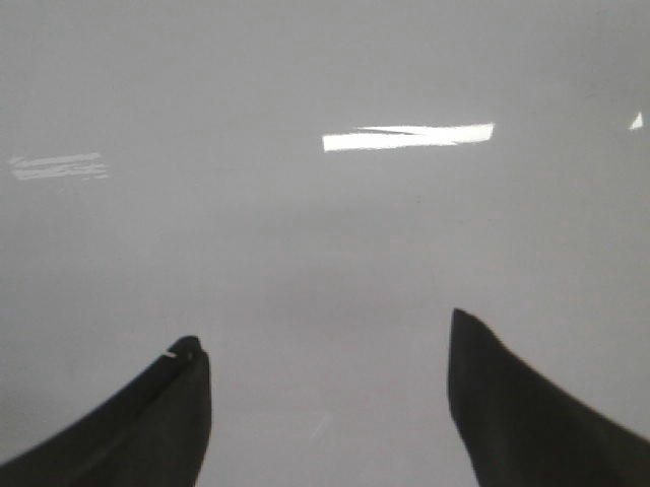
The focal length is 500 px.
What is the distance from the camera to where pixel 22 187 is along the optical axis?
417mm

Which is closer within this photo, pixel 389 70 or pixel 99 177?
pixel 389 70

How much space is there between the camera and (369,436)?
425 mm

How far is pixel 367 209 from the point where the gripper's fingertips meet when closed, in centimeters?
28.4

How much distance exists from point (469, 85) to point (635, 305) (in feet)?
0.703

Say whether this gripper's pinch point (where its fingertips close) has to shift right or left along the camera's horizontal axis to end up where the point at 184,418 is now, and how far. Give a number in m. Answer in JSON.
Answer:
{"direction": "left", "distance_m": 0.030}

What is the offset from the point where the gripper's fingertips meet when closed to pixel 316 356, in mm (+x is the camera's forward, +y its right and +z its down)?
(299, -8, 72)

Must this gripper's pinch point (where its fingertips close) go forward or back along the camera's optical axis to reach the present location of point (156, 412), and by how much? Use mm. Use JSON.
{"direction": "back", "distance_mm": 32}

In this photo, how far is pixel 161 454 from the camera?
0.286ft

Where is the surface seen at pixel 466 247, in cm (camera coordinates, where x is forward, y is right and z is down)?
(39.3, 11.3, 1.2)

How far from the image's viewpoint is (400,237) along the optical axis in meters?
0.395

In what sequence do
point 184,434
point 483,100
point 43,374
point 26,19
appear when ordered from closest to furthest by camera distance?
1. point 184,434
2. point 483,100
3. point 26,19
4. point 43,374

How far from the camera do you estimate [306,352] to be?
0.415 m

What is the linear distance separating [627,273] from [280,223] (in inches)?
10.67

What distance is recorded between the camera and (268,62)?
0.388 m

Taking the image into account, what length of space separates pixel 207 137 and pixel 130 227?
0.099 metres

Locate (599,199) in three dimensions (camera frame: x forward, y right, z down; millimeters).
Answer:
(380, 209, -25)

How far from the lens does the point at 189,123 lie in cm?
39.9

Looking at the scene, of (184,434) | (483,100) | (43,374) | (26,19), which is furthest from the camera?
(43,374)

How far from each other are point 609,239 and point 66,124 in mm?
437

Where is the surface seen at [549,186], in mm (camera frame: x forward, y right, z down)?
(381, 173, -35)

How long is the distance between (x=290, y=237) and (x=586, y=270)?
0.231 meters

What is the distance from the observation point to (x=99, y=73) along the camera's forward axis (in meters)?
0.401

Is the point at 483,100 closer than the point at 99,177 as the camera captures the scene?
Yes

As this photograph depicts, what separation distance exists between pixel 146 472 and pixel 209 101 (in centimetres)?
35.1

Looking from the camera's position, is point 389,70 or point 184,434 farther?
point 389,70

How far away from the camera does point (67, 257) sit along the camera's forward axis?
16.53 inches
